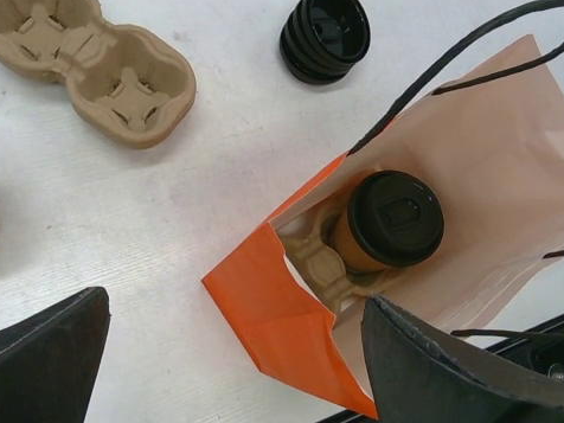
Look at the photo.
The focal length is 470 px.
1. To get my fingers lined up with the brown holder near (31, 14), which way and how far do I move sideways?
left 21.7 cm
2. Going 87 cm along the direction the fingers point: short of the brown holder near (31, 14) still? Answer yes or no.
no
